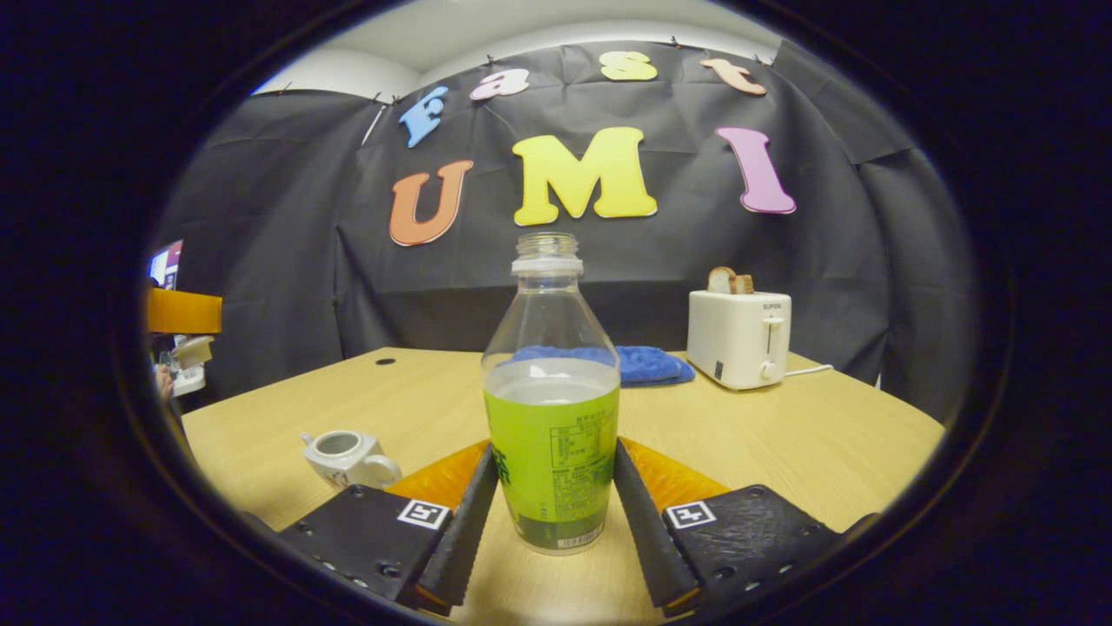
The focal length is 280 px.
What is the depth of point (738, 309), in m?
0.339
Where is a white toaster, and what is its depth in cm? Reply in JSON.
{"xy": [739, 322], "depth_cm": 33.9}
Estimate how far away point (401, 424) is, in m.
0.305
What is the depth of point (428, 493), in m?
0.078
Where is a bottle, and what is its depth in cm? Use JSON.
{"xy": [550, 357], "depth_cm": 10.4}
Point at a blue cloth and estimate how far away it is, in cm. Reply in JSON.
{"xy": [650, 366], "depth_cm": 44.7}
